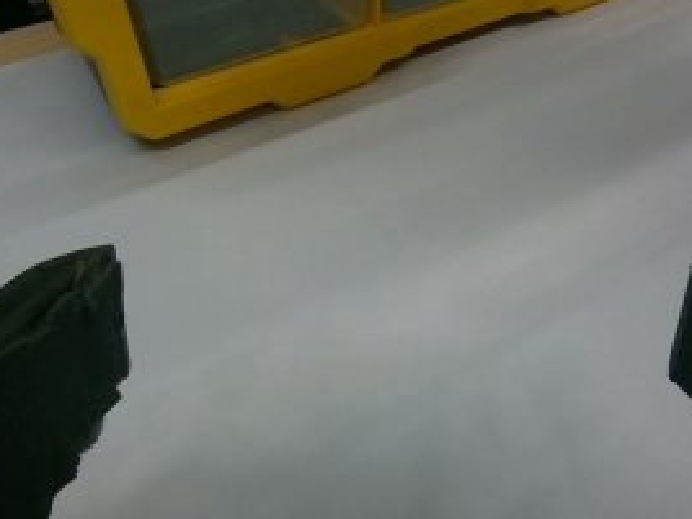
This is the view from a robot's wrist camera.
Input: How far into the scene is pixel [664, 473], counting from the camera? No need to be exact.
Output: 16 centimetres
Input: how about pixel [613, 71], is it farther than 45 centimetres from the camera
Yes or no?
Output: no
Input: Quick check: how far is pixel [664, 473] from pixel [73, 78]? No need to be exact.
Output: 33 centimetres
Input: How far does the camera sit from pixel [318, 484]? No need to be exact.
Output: 16 centimetres
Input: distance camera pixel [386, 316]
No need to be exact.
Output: 20 centimetres
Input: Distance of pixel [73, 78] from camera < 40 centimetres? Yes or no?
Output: yes
